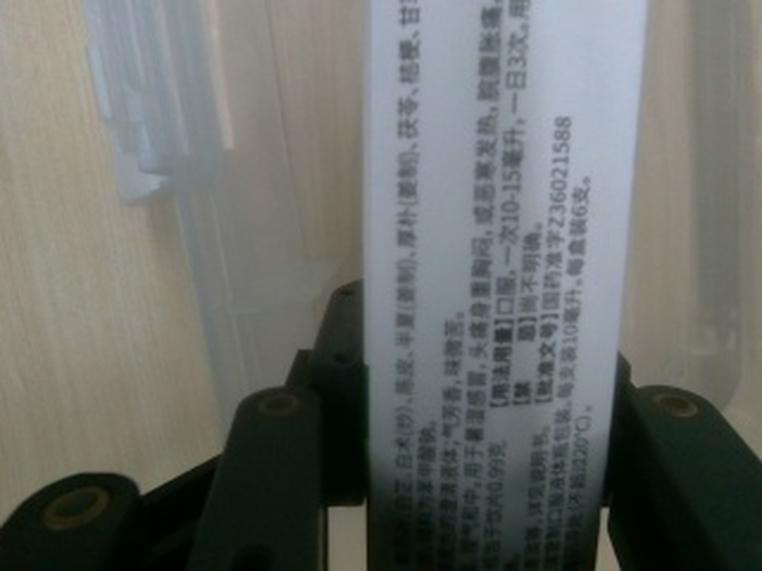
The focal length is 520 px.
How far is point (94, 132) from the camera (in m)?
0.20
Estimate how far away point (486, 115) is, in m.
0.06
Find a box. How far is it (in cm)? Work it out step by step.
Location: (496, 260)
Opposite edges: (365, 285), (622, 285)
Size in pixels = 622 − 365 = 257 px
Physical size ≈ 3.3 cm
Depth = focal length × physical size ÷ size in pixels = 520 × 3.3 ÷ 257 = 6.7 cm
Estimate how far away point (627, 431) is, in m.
0.07
